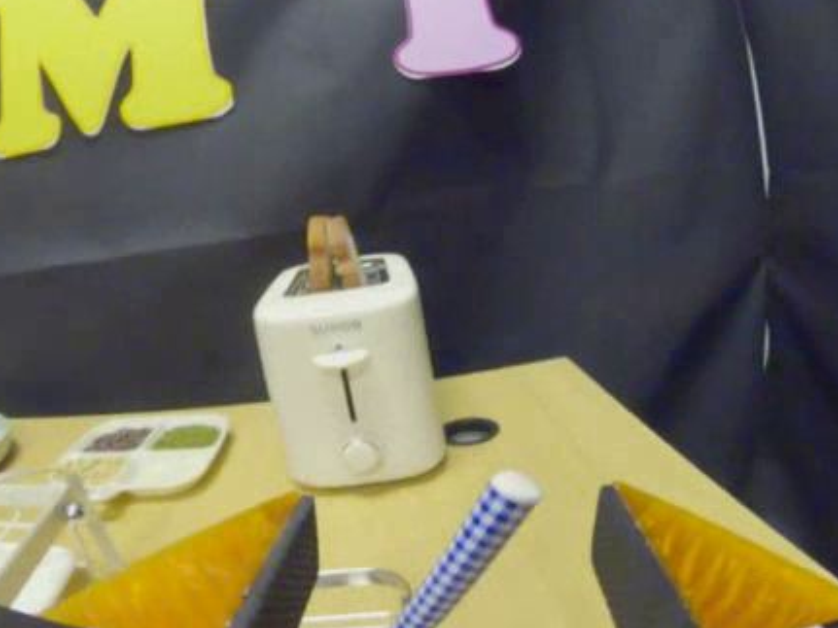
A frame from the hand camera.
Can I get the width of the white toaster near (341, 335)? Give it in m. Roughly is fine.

About 0.12 m.

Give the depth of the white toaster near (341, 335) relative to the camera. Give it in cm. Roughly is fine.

About 42 cm.

